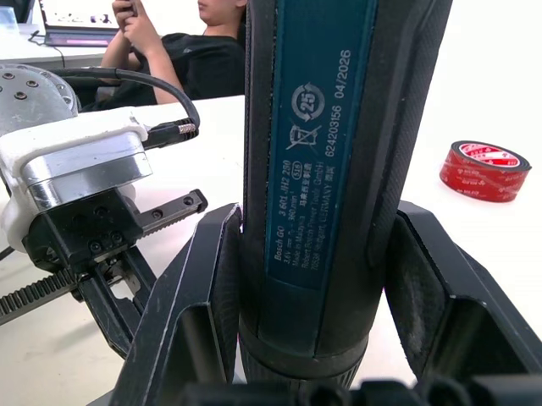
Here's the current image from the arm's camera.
Is it the surface at x=195, y=290 or the surface at x=101, y=320 that's farther from the camera? Tell me briefly.
Answer:
Looks like the surface at x=101, y=320.
Estimate the camera's range to the surface at x=379, y=280. Tell me briefly.
Answer:
The camera is 77 mm from the surface at x=379, y=280.
Looking at this photo, what's the depth of the surface at x=93, y=263? Tell me briefly.
Answer:
The camera is 143 mm from the surface at x=93, y=263.
At what distance from the camera does the surface at x=51, y=89 appear? Tell me briefly.
Answer:
Maybe 162 mm.
Find the distance between the surface at x=259, y=125 and the camera. Tell me briefly.
Answer:
64 mm.
From where this photo was taken, how far away is the surface at x=391, y=251? Tell me briefly.
Answer:
Close to 76 mm.
